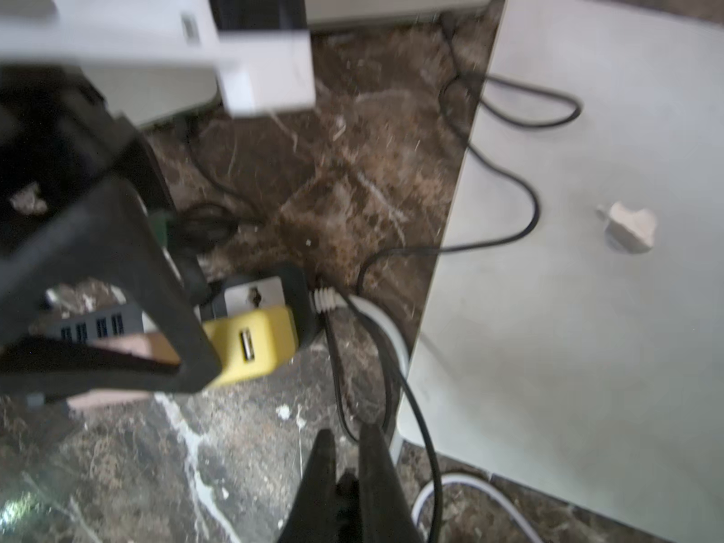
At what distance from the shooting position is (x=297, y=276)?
0.575ft

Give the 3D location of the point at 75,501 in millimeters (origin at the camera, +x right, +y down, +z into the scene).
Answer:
(-183, 136, 185)

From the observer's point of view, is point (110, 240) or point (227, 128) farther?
point (227, 128)

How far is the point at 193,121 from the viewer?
8.83 inches

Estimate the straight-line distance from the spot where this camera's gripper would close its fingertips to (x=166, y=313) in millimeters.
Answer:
70

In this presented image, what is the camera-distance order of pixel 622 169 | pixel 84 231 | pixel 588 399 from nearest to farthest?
pixel 84 231, pixel 588 399, pixel 622 169

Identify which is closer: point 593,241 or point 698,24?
point 593,241

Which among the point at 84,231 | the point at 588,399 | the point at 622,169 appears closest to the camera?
the point at 84,231

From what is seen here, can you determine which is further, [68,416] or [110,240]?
[68,416]

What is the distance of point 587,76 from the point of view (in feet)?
0.695

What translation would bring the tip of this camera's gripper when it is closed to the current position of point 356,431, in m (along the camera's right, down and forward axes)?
(0.000, 0.043, 0.095)

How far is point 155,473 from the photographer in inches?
7.36

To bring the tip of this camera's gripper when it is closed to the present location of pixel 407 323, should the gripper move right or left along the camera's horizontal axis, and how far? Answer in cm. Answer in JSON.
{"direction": "right", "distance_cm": 3.3}

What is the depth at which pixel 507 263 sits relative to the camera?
0.625 ft

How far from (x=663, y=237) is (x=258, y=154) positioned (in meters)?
0.268

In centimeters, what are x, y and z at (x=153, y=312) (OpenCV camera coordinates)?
(-6.5, 1.2, 9.1)

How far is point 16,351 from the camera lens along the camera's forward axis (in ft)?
0.268

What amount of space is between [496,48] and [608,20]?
0.080 meters

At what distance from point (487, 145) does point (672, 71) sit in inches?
5.25

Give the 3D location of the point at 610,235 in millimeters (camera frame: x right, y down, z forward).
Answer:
(152, -21, 195)

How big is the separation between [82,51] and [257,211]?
0.141m

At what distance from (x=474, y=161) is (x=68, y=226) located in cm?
20.4

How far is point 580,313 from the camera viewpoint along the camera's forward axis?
0.612 ft

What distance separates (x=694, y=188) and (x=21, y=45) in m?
0.315

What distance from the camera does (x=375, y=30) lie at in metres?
0.235

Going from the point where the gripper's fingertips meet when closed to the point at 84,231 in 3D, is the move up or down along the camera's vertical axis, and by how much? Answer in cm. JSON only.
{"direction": "up", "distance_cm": 5.9}

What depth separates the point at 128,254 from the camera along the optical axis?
78mm
